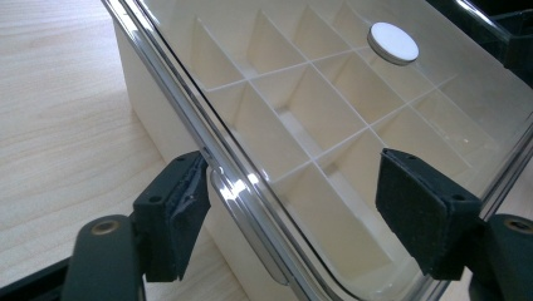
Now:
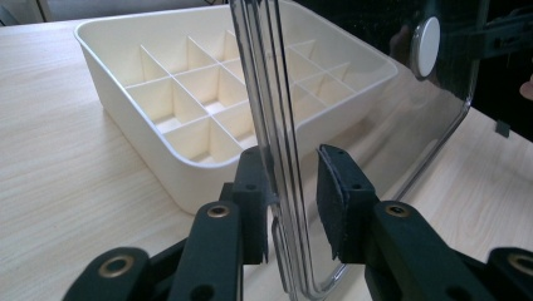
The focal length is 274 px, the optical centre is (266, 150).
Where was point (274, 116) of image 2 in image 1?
moved
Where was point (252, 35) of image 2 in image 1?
moved
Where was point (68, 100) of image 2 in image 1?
[81, 90]
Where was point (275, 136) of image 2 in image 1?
moved
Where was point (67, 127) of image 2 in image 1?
[79, 138]
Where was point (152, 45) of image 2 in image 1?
[212, 18]
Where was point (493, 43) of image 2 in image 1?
moved
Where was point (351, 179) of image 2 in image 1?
on the gripper
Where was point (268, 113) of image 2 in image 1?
moved
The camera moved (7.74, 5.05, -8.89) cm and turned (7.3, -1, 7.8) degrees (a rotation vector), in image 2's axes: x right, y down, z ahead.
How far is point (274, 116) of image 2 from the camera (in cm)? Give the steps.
Same point in image 1: it moved, so can't triangulate
Depth by eye ≈ 7.8 cm
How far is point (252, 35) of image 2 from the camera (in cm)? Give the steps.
Same point in image 1: it moved, so can't triangulate
Depth by eye ≈ 6.9 cm
